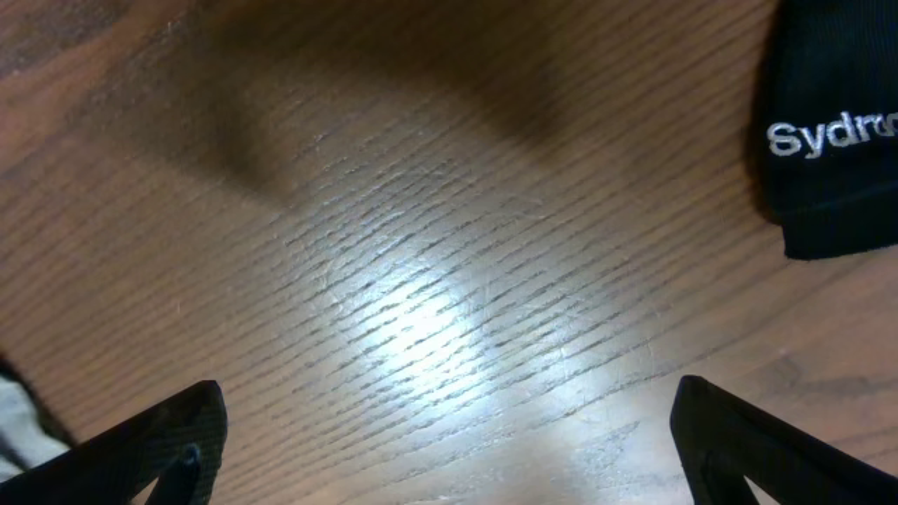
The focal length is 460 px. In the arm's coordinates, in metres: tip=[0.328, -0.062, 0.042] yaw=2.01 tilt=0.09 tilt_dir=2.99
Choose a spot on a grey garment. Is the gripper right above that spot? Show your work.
Grey garment: at (30, 448)
Where the gripper would land: (436, 300)
Offset right in the image ~ -0.147 m
Offset up in the image ~ -0.058 m
Image right, in the arm's axes = (cos(yaw), sin(yaw)) = (cos(2.01), sin(2.01)) = (-0.425, 0.905)
Image up, in the arm's axes = (-sin(yaw), cos(yaw)) = (-0.905, -0.425)
Move = offset right * image right + offset up * image up = -0.147 * (-0.425, 0.905) + (-0.058) * (-0.905, -0.425) = (0.115, -0.108) m
New position = tip + move = (0.328, -0.062) + (0.115, -0.108) = (0.443, -0.170) m
Length of the move = sqrt(0.115**2 + (-0.108)**2) = 0.158 m
Lined up (within 0.02 m)? 0.158 >= 0.02, so no
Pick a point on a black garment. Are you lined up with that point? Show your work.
Black garment: at (828, 100)
Where the gripper would land: (436, 300)
Offset right in the image ~ 0.104 m
Offset up in the image ~ 0.062 m
Image right, in the arm's axes = (cos(yaw), sin(yaw)) = (cos(2.01), sin(2.01)) = (-0.425, 0.905)
Image up, in the arm's axes = (-sin(yaw), cos(yaw)) = (-0.905, -0.425)
Move = offset right * image right + offset up * image up = 0.104 * (-0.425, 0.905) + 0.062 * (-0.905, -0.425) = (-0.100, 0.068) m
New position = tip + move = (0.328, -0.062) + (-0.100, 0.068) = (0.228, 0.006) m
Length of the move = sqrt((-0.100)**2 + 0.068**2) = 0.121 m
Lined up (within 0.02 m)? 0.121 >= 0.02, so no
